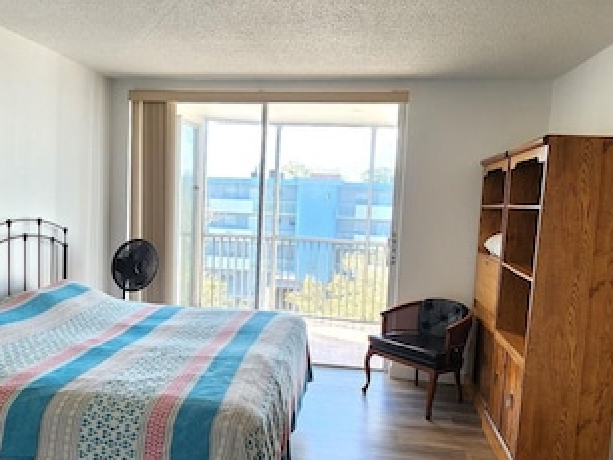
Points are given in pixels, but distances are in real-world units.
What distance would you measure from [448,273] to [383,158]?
151cm

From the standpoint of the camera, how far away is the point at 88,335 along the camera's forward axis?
9.48ft

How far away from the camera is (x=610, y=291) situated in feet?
9.50

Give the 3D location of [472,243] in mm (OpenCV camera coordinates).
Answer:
(1322, 122, 4511)

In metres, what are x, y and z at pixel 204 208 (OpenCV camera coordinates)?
(-1.03, -0.21, 5.37)

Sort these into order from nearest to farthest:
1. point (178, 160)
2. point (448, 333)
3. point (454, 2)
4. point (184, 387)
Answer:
1. point (184, 387)
2. point (454, 2)
3. point (448, 333)
4. point (178, 160)

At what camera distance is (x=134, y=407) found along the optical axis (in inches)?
78.4

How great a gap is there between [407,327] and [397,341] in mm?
420

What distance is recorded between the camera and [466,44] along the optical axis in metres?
3.45

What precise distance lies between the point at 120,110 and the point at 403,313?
298 cm

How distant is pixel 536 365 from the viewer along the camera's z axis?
295cm

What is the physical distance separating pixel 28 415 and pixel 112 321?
4.20ft

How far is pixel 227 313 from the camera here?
3511 millimetres

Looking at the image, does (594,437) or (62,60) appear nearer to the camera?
(594,437)

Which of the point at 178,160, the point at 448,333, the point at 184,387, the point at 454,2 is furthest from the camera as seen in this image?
the point at 178,160

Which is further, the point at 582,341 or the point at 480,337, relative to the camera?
the point at 480,337

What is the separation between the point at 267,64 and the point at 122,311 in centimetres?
202

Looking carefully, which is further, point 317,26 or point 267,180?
point 267,180

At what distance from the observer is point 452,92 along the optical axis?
4.44 meters

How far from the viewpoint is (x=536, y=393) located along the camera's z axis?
2.95 m

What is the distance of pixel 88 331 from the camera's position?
297 cm

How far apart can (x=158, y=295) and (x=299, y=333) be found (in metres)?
2.04

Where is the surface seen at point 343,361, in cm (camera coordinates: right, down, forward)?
(32, 122, 503)
